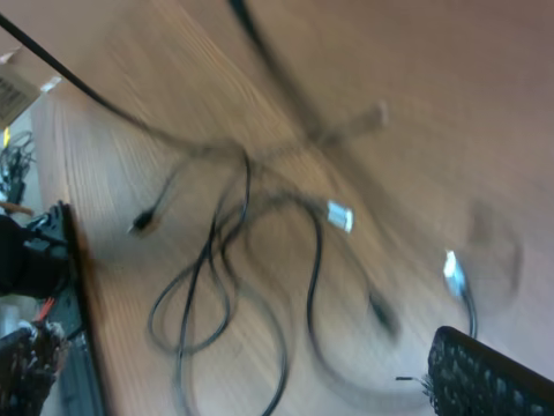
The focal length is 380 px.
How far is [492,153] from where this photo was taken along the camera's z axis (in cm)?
37.1

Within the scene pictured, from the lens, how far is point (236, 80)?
1.895ft

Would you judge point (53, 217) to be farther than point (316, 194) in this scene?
Yes

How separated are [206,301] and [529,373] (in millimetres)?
389

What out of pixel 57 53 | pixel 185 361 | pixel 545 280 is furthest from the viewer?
pixel 57 53

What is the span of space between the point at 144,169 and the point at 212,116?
13.7cm

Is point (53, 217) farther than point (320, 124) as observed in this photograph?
Yes

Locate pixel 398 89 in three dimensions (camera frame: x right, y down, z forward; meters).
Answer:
(0.141, -0.139, 0.447)

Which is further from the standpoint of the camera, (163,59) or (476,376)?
(163,59)

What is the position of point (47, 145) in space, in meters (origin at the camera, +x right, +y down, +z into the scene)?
(-0.484, -0.133, 0.752)

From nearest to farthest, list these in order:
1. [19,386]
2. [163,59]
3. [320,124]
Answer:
[19,386] < [320,124] < [163,59]

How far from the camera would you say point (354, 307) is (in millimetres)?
361

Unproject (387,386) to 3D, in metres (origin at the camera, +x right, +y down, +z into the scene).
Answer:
(0.092, 0.150, 0.323)

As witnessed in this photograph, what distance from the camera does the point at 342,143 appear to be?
17.58 inches

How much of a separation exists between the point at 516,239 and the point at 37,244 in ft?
1.830

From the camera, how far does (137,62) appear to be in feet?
2.411

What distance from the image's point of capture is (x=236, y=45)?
61.6 centimetres

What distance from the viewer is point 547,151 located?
352 millimetres

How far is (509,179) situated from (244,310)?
28.7 centimetres

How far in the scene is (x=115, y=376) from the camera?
1.435 ft

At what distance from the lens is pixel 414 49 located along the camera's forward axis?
1.515 feet

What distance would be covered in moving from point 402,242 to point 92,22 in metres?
0.842

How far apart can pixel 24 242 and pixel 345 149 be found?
0.406 m
